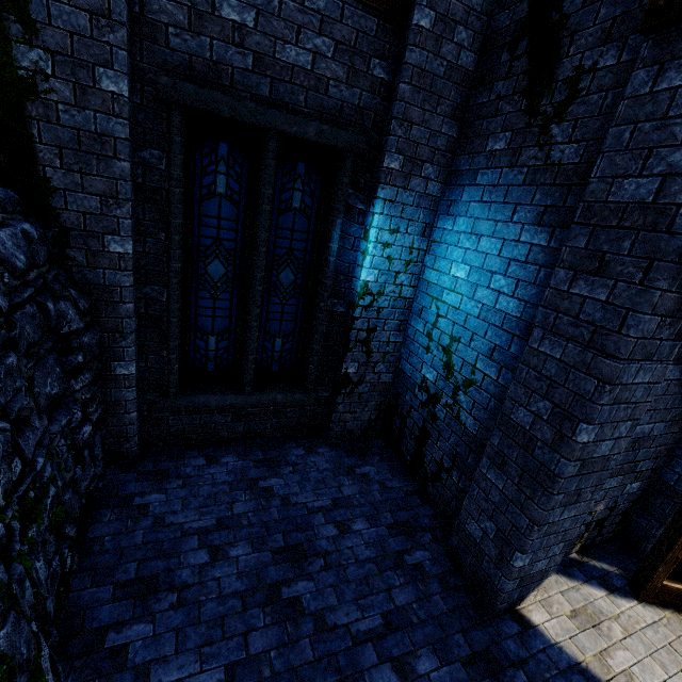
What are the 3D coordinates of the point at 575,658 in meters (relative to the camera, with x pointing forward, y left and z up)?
(3.41, -2.35, -3.17)

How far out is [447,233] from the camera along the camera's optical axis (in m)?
4.86

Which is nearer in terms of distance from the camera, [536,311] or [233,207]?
[536,311]

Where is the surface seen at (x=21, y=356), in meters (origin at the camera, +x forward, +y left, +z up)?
(2.82, 2.64, -0.13)

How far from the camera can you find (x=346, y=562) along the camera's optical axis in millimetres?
3912

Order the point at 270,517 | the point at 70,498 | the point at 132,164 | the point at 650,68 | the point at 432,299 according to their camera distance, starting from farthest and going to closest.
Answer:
the point at 432,299 > the point at 270,517 > the point at 132,164 > the point at 70,498 > the point at 650,68

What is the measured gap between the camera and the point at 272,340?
5449mm

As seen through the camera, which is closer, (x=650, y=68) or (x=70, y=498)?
(x=650, y=68)

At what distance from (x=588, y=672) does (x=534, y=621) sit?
523 mm

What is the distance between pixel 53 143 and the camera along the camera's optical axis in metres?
3.19

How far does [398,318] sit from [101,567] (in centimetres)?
464

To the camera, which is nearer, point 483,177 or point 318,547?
point 318,547

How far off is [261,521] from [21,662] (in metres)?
2.37

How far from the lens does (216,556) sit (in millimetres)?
3697

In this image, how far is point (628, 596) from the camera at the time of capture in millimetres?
4164

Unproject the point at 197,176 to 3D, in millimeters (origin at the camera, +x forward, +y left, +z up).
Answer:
(4238, 1781, 2046)

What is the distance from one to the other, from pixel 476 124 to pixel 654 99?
7.48ft

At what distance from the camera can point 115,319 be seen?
3947 millimetres

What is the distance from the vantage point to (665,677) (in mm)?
3395

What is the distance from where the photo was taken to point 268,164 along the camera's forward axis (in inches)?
159

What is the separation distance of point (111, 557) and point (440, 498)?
3983 mm

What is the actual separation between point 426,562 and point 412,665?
110cm

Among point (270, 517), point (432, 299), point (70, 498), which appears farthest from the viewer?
point (432, 299)
